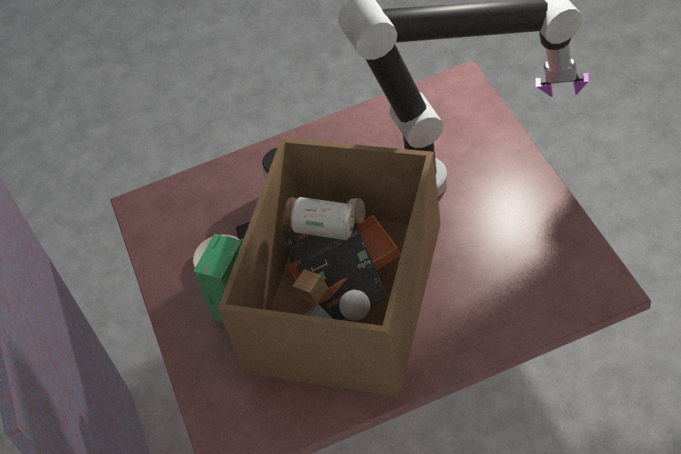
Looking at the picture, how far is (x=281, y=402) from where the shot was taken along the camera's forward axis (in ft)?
6.182

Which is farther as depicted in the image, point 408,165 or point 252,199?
point 252,199

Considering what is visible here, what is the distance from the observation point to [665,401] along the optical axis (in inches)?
102.10

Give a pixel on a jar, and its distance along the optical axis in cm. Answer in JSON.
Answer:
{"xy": [319, 218], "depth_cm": 187.6}

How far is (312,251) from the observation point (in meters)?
1.956

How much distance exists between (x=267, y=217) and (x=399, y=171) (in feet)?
0.879

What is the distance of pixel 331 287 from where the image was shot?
1.925 meters

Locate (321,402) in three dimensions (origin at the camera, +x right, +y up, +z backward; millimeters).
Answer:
(-34, -320, -1873)

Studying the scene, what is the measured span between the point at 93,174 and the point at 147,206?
1205mm

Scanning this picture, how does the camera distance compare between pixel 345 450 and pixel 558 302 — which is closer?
pixel 558 302

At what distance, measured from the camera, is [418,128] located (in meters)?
1.966

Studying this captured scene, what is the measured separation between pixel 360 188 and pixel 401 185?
0.089 metres

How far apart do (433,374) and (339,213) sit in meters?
0.340

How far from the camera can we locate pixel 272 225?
196.1cm

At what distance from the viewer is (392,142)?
224.4 cm

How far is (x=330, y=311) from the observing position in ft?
6.350

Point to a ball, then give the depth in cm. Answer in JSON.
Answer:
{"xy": [355, 305], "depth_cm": 186.1}

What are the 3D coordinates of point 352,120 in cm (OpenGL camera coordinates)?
(2.8, 23.9, -230.2)

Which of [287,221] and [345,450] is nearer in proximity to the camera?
[287,221]
